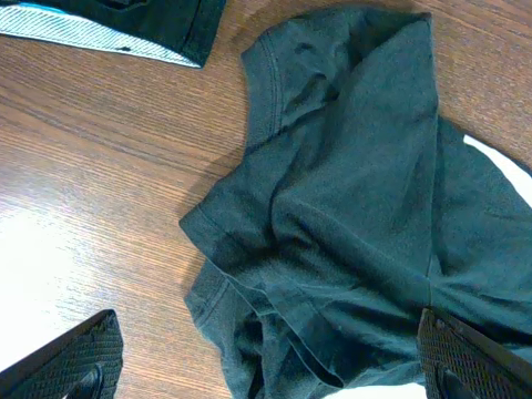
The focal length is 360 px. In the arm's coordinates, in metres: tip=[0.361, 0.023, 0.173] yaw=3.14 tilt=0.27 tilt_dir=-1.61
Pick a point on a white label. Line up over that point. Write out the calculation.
White label: pixel (509, 176)
Going straight down, the gripper lands at: (269, 200)
Offset right in the picture ≈ 0.184 m
Offset up in the picture ≈ 0.018 m
Picture right, in the arm's axes = (cos(yaw), sin(yaw)) = (cos(3.14), sin(3.14)) = (-1.000, 0.002)
Picture up, in the arm's axes = (-sin(yaw), cos(yaw)) = (-0.002, -1.000)
Move = offset right × picture right + offset up × picture up = 0.184 × (-1.000, 0.002) + 0.018 × (-0.002, -1.000) = (-0.184, -0.018) m
New position = tip + move = (0.361, 0.023) + (-0.184, -0.018) = (0.177, 0.005) m
Distance to move = √((-0.184)² + (-0.018)²) = 0.185 m
Lined up before moving (within 0.02 m)? 0.185 ≥ 0.02, so no
